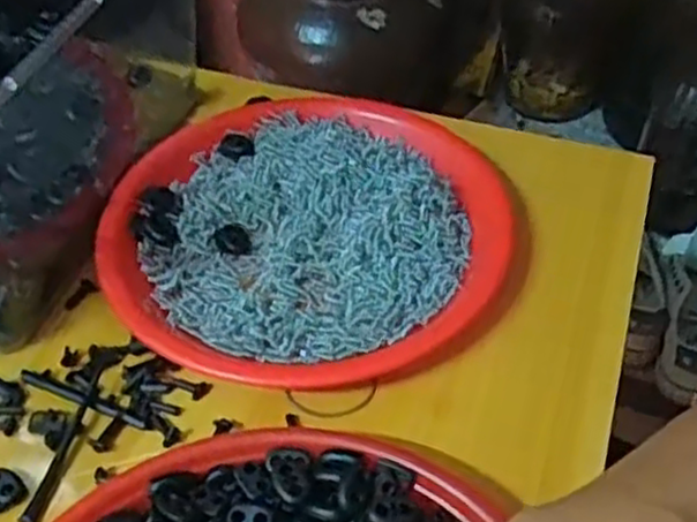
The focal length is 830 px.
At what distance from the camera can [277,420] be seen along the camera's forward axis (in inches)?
16.26

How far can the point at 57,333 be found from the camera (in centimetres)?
45.4

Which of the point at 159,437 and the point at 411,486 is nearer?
the point at 411,486

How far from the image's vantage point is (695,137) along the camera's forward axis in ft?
3.560

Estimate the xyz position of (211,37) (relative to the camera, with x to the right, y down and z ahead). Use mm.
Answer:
(-209, -343, 1298)

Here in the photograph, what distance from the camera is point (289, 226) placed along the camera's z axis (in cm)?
48.9

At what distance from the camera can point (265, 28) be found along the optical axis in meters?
1.083

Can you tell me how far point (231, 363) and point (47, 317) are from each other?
11.6 centimetres

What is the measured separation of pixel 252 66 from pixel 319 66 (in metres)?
0.110

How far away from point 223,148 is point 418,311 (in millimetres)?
174

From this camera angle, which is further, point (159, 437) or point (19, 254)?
point (19, 254)

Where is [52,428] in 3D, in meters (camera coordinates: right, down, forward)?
(-0.145, 0.082, 0.412)

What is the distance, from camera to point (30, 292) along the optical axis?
44.4 centimetres

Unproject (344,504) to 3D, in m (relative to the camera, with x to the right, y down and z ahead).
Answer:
(-0.002, 0.102, 0.348)

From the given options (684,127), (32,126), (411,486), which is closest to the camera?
(411,486)

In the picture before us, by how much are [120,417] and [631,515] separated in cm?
25.4

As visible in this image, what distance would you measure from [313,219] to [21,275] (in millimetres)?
161

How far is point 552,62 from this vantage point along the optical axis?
1.285 metres

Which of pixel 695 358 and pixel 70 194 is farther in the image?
pixel 695 358

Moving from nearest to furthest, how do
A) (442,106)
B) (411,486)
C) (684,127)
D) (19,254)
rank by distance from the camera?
1. (411,486)
2. (19,254)
3. (684,127)
4. (442,106)

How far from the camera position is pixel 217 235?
490 millimetres

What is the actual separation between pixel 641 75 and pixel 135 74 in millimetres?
860

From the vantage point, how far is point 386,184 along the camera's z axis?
497 mm
